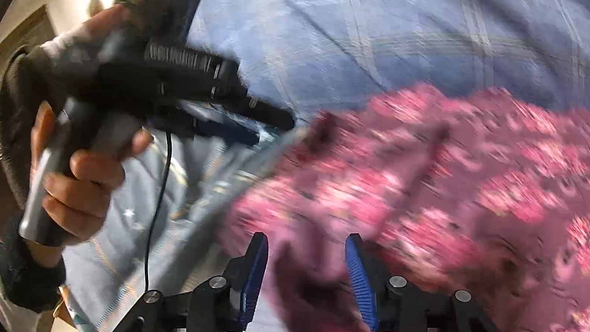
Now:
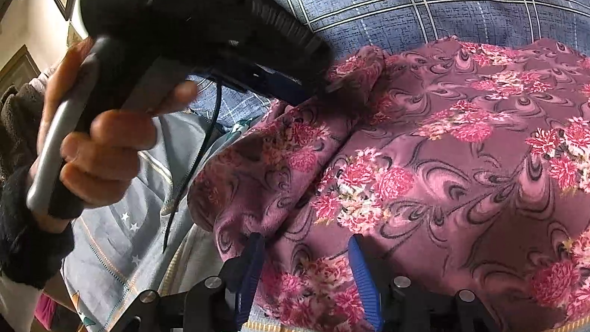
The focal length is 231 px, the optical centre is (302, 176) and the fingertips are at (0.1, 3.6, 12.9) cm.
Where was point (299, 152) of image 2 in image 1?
[361, 199]
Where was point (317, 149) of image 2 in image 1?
[382, 199]
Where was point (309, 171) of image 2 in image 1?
[374, 224]
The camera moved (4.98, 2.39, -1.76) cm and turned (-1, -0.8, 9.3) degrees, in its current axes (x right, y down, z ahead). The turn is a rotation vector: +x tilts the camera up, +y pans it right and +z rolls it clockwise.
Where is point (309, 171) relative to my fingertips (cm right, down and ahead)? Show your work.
Match in image 1: (374, 224)
Lens distortion: small
With the camera's turn undone = (374, 224) rotated by (1, 0.8, -9.3) degrees = (384, 208)
Parallax in x = 384 - 309 = 75 px
Pixels from centre = 384 - 302 = 82 px
Depth = (focal length · move right - pixels from centre · move ahead) / parallax = (231 · 4.98 - 82 · (-1.76)) / 75 = (1150.38 - (-144.32)) / 75 = 1294.7 / 75 = 17.3 cm
Right of the camera = (x - centre x) · depth / focal length = (309 - 302) · 17.3 / 231 = 0.5 cm
Down from the camera = (y - centre y) · depth / focal length = (171 - 176) · 17.3 / 231 = -0.4 cm
From the fingertips = (right, down, depth) - fingertips = (0.5, -0.4, 17.3) - (0.1, 3.6, 12.9) = (0.4, -4.0, 4.4) cm
Is that point where the fingertips would close? no
